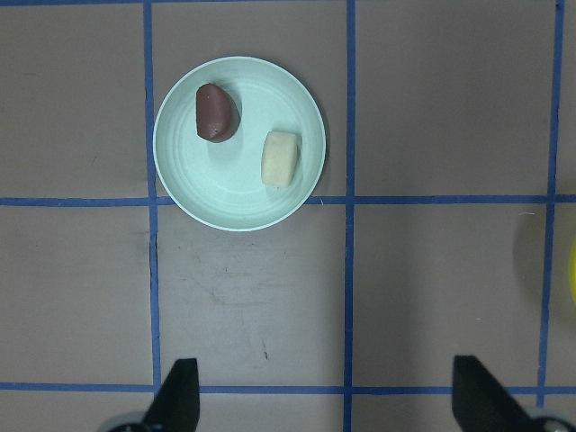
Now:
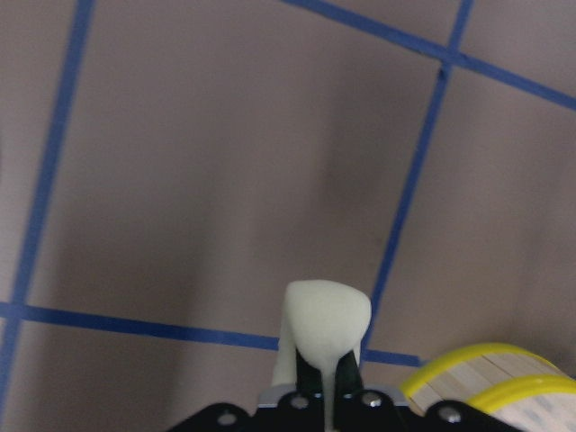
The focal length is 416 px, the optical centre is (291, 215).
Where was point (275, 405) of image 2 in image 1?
on the gripper
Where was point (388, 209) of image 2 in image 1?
[545, 99]
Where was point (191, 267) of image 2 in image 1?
[432, 161]
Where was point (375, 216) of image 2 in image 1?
[537, 106]
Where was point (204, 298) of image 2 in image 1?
[443, 177]
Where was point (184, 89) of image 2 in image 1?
[407, 64]
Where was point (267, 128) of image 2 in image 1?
[457, 72]
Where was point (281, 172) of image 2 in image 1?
[471, 94]
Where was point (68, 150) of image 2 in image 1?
[358, 112]
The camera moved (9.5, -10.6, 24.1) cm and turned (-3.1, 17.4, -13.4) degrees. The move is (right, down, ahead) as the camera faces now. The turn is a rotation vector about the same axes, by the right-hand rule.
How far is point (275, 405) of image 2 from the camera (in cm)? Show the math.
Same point in image 1: it moves with the camera, so can't triangulate
Depth: about 11.3 cm
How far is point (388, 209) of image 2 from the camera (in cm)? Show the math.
Same point in image 1: (545, 99)
Lens distortion: small
Corrected for the turn = (545, 99) rotated by (3.1, -17.4, 13.4) degrees = (417, 133)
Parallax in y = 133 - 209 = -76 px
Pixels from centre = 133 - 215 = -82 px
Depth = (focal length * move down - pixels from centre * move ahead) / parallax = (416 * (-10.6) - (-82) * 24.1) / (-76) = (-4409.6 - (-1976.2)) / (-76) = -2433.4 / (-76) = 32.0 cm
